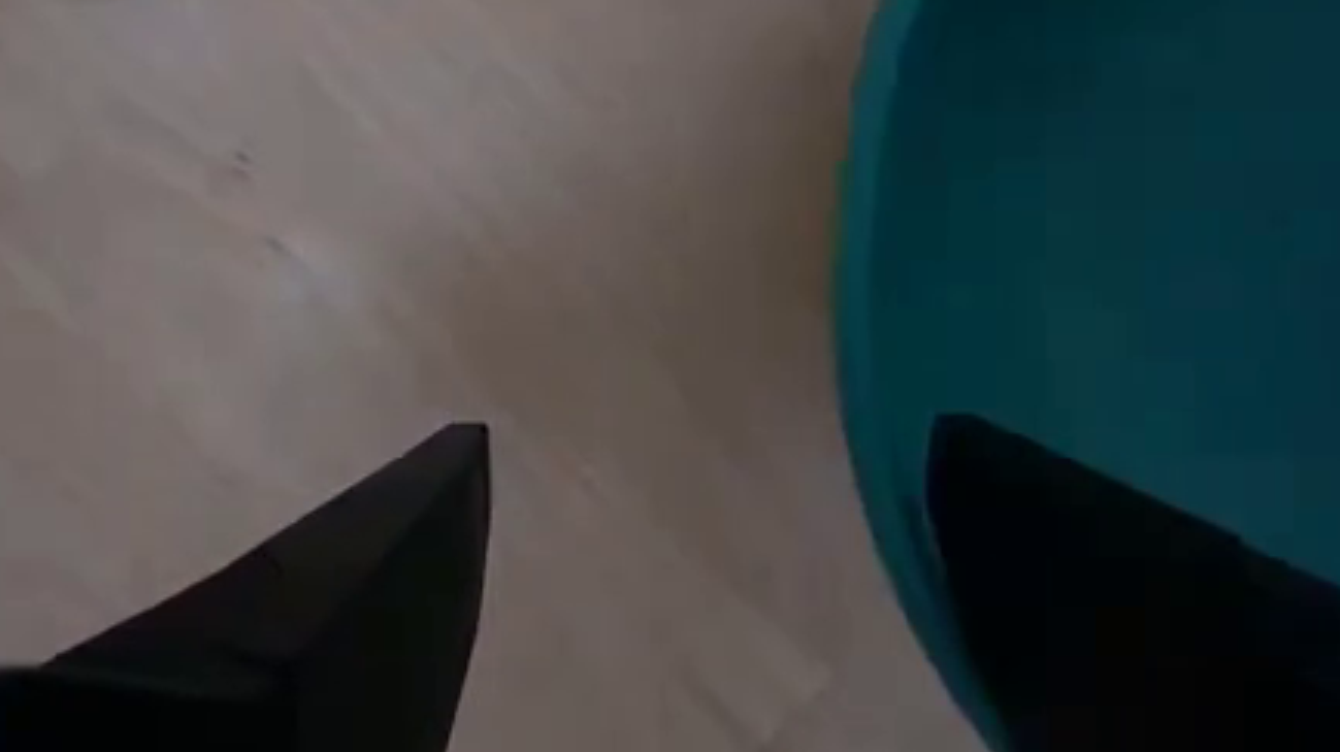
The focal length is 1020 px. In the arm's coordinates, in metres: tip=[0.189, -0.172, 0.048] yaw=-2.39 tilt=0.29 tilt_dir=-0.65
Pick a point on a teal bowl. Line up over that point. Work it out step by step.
Teal bowl: at (1214, 208)
Spot straight below the gripper: (687, 363)
Offset right in the image ≈ 0.078 m
Offset up in the image ≈ 0.025 m
Image right, in the arm's axes = (cos(yaw), sin(yaw)) = (cos(-2.39), sin(-2.39)) = (-0.731, -0.683)
Image up, in the arm's axes = (-sin(yaw), cos(yaw)) = (0.683, -0.731)
Move = offset right * image right + offset up * image up = 0.078 * (-0.731, -0.683) + 0.025 * (0.683, -0.731) = (-0.040, -0.072) m
Goal = tip + move = (0.189, -0.172) + (-0.040, -0.072) = (0.149, -0.244) m
Distance to move = sqrt((-0.040)^2 + (-0.072)^2) = 0.082 m
Lined up before moving (within 0.02 m)? 0.082 >= 0.02, so no
